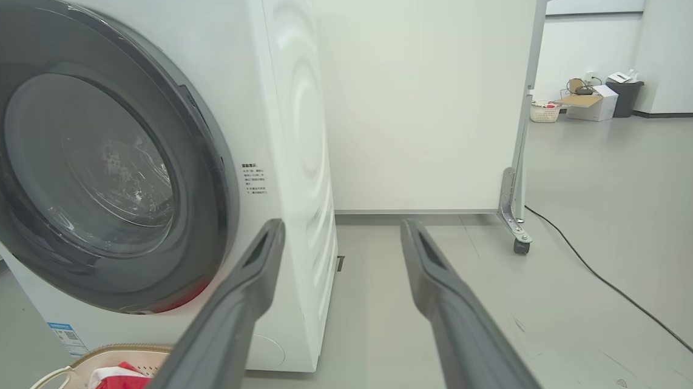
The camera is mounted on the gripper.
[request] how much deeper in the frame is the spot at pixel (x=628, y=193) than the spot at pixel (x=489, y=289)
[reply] 45 centimetres
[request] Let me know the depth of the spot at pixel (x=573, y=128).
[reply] 232 centimetres
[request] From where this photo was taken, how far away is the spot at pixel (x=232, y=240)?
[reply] 41 centimetres
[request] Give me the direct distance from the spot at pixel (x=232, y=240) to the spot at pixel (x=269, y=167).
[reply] 12 centimetres
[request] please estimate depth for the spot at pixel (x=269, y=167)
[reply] 39 centimetres
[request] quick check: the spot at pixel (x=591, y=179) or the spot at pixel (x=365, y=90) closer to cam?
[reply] the spot at pixel (x=365, y=90)
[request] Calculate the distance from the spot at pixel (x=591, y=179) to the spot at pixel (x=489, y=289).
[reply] 101 centimetres
